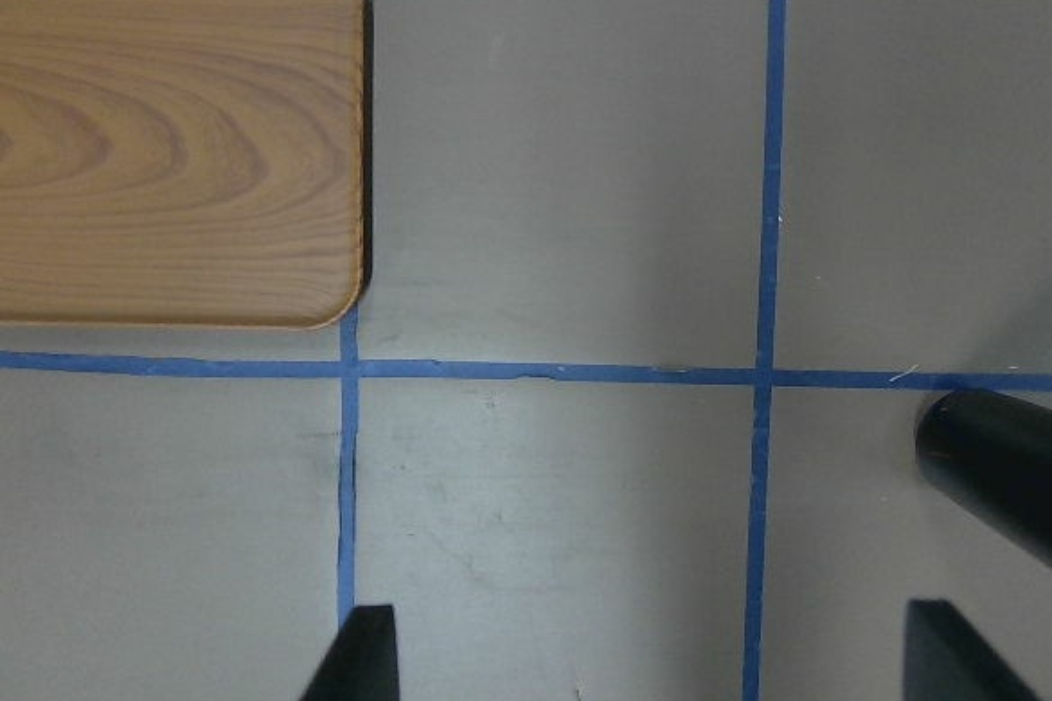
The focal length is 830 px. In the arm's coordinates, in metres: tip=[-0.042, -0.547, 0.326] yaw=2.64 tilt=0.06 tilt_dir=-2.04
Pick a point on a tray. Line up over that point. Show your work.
Tray: pixel (160, 121)
Going straight down, the gripper lands at: (603, 393)
Gap right in the picture: about -0.250 m
Gap up in the picture: about 0.159 m
Picture right, in the arm's axes = (cos(yaw), sin(yaw)) = (cos(2.64), sin(2.64)) = (-0.877, 0.481)
Picture up, in the arm's axes = (-sin(yaw), cos(yaw)) = (-0.481, -0.877)
Move = gap right * picture right + gap up * picture up = -0.250 * (-0.877, 0.481) + 0.159 * (-0.481, -0.877) = (0.143, -0.260) m
Goal = tip + move = (-0.042, -0.547) + (0.143, -0.260) = (0.101, -0.807) m
Distance to move = sqrt(0.143^2 + (-0.260)^2) = 0.297 m
Lined up before the move (within 0.02 m)? 0.297 >= 0.02, so no
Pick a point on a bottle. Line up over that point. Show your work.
Bottle: pixel (1034, 491)
Going straight down, the gripper lands at: (603, 393)
Gap right in the picture: about 0.184 m
Gap up in the picture: about -0.028 m
Picture right, in the arm's axes = (cos(yaw), sin(yaw)) = (cos(2.64), sin(2.64)) = (-0.877, 0.481)
Picture up, in the arm's axes = (-sin(yaw), cos(yaw)) = (-0.481, -0.877)
Move = gap right * picture right + gap up * picture up = 0.184 * (-0.877, 0.481) + (-0.028) * (-0.481, -0.877) = (-0.148, 0.113) m
Goal = tip + move = (-0.042, -0.547) + (-0.148, 0.113) = (-0.190, -0.434) m
Distance to move = sqrt((-0.148)^2 + 0.113^2) = 0.186 m
Lined up before the move (within 0.02 m)? 0.186 >= 0.02, so no
